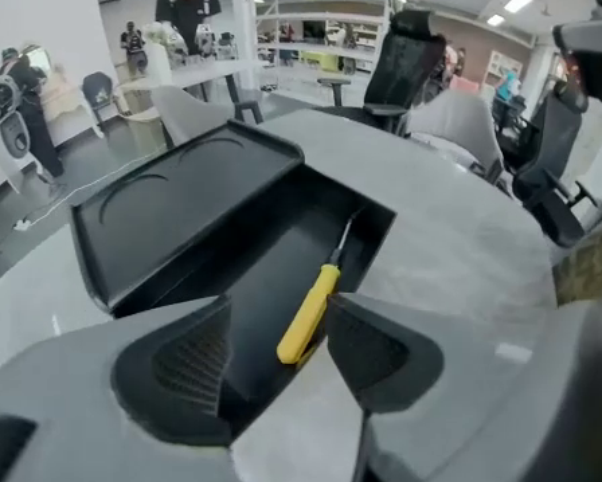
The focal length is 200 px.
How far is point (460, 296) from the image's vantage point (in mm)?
215

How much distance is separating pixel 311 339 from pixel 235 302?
0.261 ft

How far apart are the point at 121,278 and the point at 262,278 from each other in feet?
0.432

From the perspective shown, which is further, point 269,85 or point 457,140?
point 269,85

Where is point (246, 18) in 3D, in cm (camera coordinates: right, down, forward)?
(-70.6, -309.1, 170.7)

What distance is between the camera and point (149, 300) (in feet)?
0.477

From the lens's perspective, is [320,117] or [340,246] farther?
[320,117]

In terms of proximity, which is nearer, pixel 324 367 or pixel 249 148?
pixel 324 367

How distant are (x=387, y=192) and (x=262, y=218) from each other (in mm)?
202

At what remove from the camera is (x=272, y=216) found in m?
0.240

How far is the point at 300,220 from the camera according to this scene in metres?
0.254

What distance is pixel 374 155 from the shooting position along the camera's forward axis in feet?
1.180

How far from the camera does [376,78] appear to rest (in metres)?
1.038

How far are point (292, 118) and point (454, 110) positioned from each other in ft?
3.114

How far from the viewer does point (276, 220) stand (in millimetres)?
247

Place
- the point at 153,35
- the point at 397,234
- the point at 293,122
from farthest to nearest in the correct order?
1. the point at 153,35
2. the point at 293,122
3. the point at 397,234

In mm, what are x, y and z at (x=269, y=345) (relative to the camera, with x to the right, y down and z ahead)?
(-27, 97, 182)

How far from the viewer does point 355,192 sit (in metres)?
0.209

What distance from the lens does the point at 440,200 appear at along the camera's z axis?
0.301 meters

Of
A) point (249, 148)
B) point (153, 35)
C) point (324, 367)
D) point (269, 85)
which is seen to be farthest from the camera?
point (269, 85)

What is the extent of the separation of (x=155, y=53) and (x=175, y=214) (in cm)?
112.6

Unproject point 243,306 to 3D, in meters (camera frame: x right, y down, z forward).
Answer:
(-0.055, 0.066, 0.197)

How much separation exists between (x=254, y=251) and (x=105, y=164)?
242.0 centimetres
